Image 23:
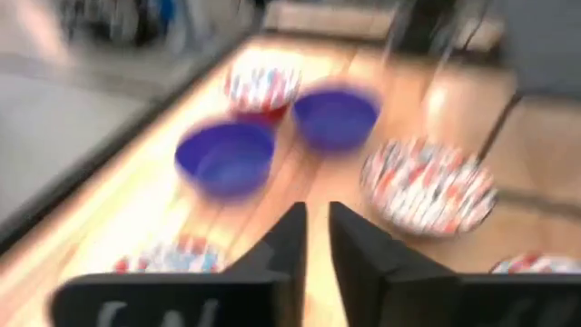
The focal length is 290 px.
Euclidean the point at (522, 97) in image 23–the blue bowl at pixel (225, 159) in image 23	322 mm
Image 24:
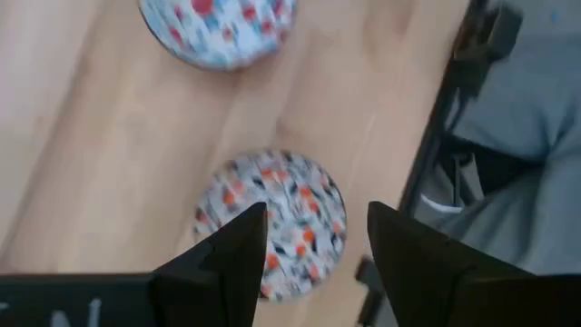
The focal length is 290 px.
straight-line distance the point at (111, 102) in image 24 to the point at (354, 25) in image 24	242 mm
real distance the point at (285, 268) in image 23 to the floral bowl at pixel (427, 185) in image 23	306 mm
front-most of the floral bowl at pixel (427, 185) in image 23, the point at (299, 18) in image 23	The floral bowl at pixel (427, 185) in image 23
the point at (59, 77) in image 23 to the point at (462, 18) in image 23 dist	2917 mm
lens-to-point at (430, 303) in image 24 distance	67 mm
